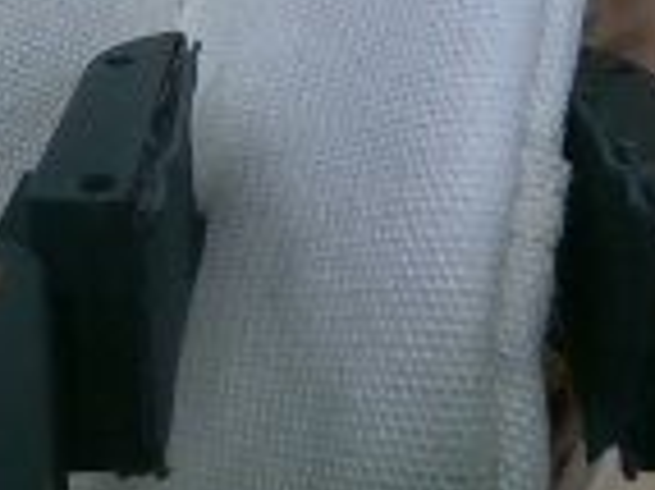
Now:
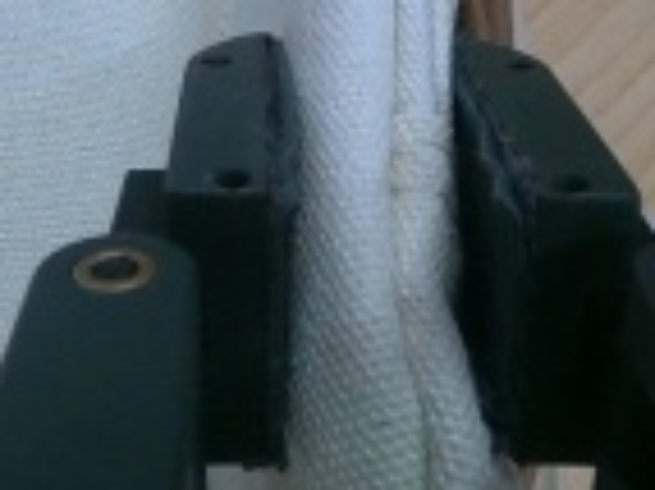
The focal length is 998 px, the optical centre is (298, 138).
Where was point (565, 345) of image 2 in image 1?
on the gripper
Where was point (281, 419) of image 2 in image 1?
on the gripper
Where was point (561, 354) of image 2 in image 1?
on the gripper
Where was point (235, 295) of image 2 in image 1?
on the gripper
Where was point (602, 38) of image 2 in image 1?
out of view
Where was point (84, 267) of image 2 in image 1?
on the gripper
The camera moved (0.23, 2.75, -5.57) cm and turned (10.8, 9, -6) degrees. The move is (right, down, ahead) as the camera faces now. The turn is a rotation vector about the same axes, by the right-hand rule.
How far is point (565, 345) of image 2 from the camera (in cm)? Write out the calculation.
Same point in image 1: it moves with the camera, so can't triangulate
Depth by eye ≈ 8.2 cm
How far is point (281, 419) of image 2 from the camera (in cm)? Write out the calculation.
Same point in image 1: it moves with the camera, so can't triangulate
Depth by eye ≈ 9.0 cm
